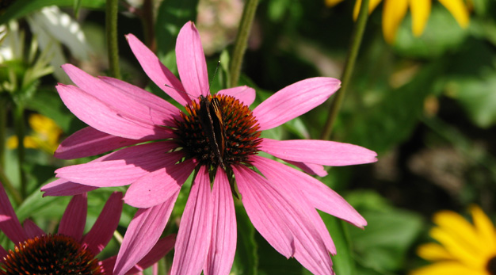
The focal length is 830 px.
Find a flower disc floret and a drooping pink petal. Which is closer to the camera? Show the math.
Flower disc floret: at (232, 131), depth ≈ 30.4 cm
Drooping pink petal: at (122, 165), depth ≈ 27.3 cm
Comparison: 27.3 < 30.4
Answer: drooping pink petal
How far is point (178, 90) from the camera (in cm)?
29.9
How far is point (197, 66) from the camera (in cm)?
30.0
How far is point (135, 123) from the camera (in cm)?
28.5
